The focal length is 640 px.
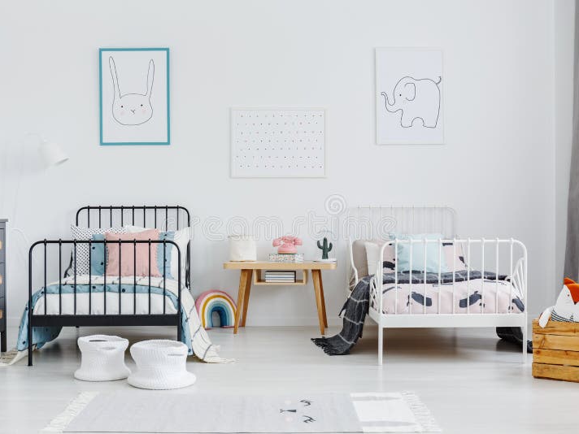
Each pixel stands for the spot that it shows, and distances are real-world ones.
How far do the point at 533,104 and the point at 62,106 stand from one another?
3627mm

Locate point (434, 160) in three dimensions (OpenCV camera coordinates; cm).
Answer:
(112, -44, 492)

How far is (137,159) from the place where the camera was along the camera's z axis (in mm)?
4878

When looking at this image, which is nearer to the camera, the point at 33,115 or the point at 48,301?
the point at 48,301

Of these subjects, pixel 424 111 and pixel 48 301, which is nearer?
pixel 48 301

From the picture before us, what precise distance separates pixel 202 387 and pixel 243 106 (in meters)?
2.46

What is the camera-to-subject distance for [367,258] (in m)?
4.55

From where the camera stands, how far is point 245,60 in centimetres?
490

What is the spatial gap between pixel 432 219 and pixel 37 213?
303 cm

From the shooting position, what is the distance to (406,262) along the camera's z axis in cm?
429

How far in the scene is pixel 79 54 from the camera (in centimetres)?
487

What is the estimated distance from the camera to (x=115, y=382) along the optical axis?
10.5ft

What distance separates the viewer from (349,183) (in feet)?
16.1

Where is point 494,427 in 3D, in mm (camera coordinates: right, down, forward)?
(803, 822, 2502)

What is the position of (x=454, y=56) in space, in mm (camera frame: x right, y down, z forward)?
(1273, -1235, 4916)

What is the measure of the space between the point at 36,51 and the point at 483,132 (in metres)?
3.49

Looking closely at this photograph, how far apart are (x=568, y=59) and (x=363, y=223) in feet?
6.53

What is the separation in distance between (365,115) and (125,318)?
2420 millimetres

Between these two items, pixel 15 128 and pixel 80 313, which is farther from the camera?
pixel 15 128

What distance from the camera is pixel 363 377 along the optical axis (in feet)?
10.8

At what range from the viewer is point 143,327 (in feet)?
15.7
